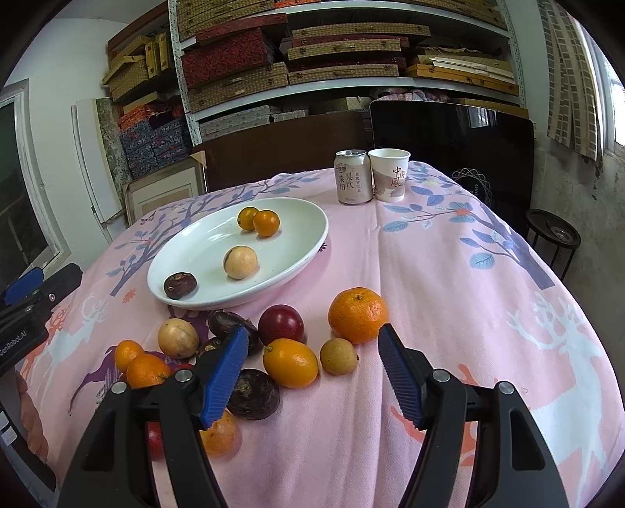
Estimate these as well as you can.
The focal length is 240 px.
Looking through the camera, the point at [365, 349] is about 7.3 inches away.
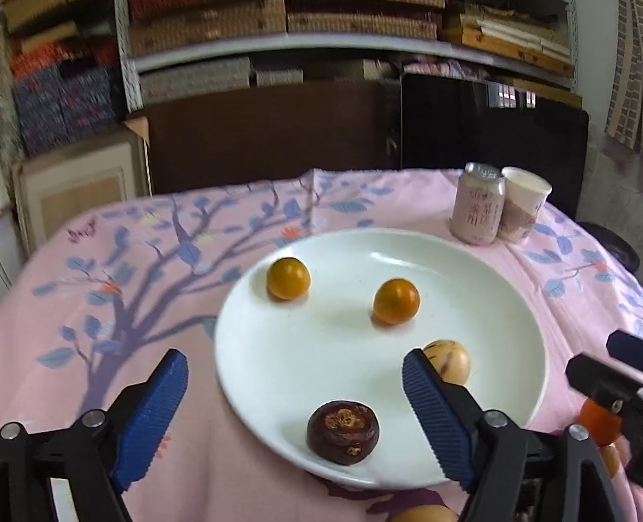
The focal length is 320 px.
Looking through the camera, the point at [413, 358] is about 4.2 inches away.
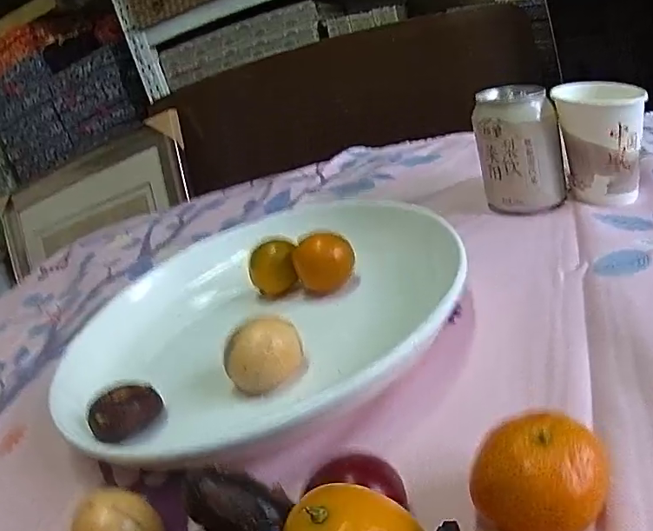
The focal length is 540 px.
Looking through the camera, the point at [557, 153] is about 14.5 inches away.
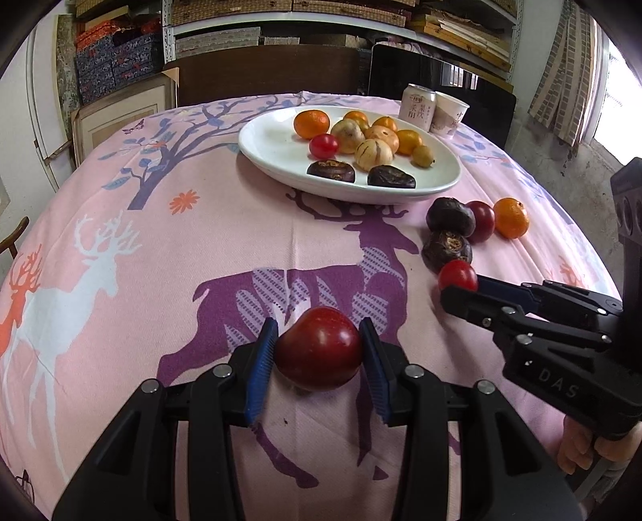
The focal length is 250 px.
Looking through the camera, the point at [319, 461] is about 3.6 inches away.
